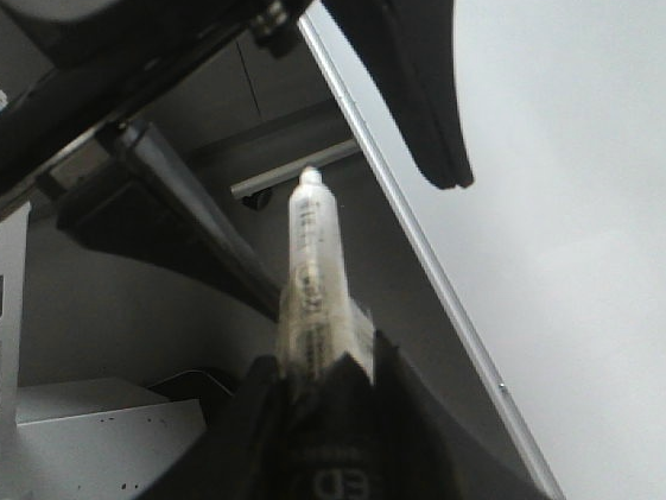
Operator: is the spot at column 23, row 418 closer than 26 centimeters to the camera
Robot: no
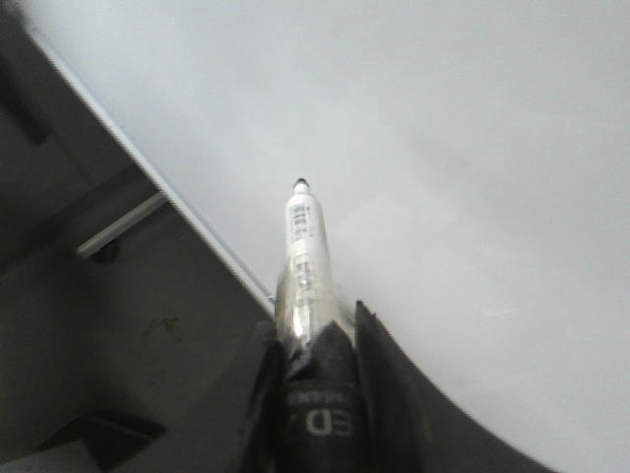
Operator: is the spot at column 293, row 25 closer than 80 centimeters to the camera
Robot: yes
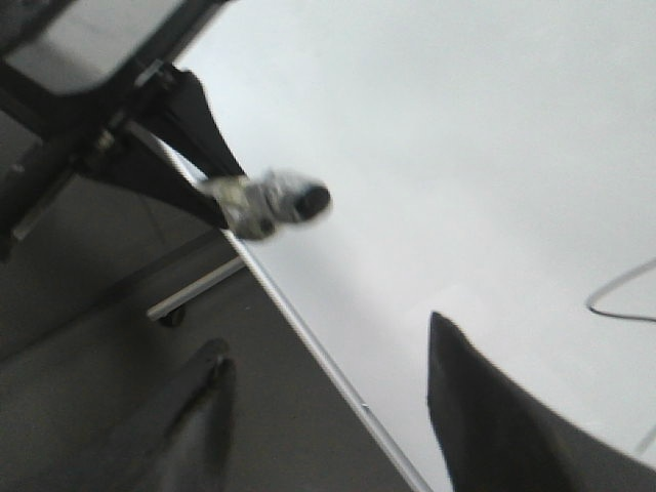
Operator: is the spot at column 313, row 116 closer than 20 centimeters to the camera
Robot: no
